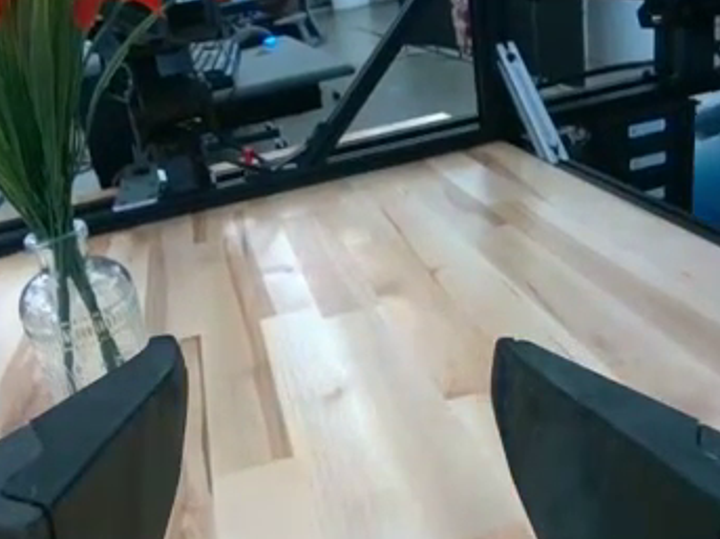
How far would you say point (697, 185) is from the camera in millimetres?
888

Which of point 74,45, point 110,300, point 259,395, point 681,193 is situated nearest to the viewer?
point 74,45

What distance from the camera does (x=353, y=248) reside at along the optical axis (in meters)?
0.57

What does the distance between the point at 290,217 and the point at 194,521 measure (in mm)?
379

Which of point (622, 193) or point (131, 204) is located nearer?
point (622, 193)

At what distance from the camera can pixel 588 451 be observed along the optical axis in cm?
8.3

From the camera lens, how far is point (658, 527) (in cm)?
7.2

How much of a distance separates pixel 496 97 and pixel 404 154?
0.12 meters

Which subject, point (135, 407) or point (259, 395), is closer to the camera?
point (135, 407)

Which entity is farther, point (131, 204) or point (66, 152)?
point (131, 204)

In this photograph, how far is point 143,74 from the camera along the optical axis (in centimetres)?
66.5

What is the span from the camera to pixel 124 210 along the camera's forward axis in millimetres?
706

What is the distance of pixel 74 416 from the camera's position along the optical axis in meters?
0.07

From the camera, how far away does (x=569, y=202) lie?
23.47 inches

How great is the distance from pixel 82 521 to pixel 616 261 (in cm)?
47.7

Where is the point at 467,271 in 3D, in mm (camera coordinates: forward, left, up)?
(510, -76, -1)

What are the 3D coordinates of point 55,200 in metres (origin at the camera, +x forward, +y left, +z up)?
(0.326, 0.153, 0.035)

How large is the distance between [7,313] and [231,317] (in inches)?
8.55

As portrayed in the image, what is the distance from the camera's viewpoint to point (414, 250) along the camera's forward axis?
1.811 feet

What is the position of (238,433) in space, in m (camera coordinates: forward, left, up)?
(0.375, 0.068, -0.091)

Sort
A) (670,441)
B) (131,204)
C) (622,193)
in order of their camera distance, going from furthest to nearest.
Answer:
1. (131,204)
2. (622,193)
3. (670,441)

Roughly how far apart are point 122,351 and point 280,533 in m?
0.14

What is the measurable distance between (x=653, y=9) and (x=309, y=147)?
0.44 m
